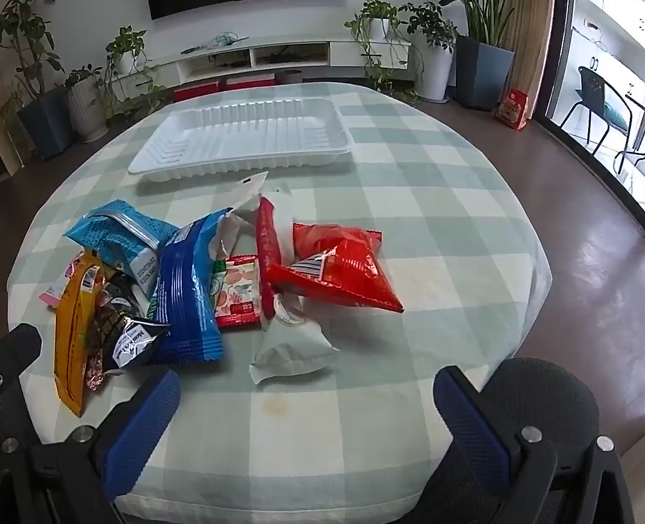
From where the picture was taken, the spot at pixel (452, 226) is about 28.6 centimetres away.
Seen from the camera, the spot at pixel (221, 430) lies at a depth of 15.7 centimetres.
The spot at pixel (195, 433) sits 15.4 centimetres from the camera.
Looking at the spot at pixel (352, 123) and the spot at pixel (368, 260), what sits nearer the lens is the spot at pixel (368, 260).
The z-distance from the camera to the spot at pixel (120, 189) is 34.2 centimetres.
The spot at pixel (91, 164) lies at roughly 41.0 centimetres from the camera.
